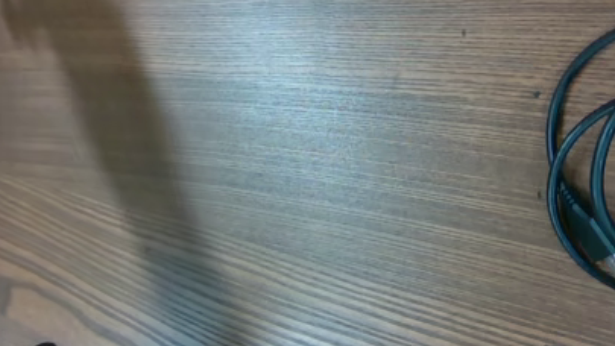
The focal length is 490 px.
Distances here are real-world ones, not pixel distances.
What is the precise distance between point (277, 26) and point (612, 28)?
0.709ft

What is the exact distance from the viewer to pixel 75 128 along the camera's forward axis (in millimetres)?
475

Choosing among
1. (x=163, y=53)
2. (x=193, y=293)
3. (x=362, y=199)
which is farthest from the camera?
(x=163, y=53)

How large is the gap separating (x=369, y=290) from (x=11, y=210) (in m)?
0.409

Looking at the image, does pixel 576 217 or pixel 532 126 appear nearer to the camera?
pixel 576 217

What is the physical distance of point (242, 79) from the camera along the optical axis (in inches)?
15.06

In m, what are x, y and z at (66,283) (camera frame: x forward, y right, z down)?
(0.474, -0.235, 0.107)

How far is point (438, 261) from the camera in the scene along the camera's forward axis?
11.98 inches

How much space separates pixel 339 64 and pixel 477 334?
0.644ft

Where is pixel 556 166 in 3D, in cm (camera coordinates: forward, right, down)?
(26.6, 13.5, -0.4)

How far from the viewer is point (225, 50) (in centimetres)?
39.1

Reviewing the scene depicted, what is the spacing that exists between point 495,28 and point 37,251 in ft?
1.534

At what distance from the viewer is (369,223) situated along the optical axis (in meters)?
0.327

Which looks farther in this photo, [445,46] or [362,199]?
[362,199]

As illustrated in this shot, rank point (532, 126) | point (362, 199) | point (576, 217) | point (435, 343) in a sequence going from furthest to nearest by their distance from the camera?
point (362, 199)
point (435, 343)
point (532, 126)
point (576, 217)

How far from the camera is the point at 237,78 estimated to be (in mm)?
384

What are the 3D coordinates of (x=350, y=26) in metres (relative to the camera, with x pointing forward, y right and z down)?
(0.340, 0.029, -0.100)

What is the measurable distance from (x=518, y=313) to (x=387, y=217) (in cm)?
9.6

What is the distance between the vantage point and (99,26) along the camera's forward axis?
1.522 ft

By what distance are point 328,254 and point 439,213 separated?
0.082 metres

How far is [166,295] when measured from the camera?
41.1 centimetres

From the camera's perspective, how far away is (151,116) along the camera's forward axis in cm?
42.7

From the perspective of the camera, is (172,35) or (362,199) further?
(172,35)
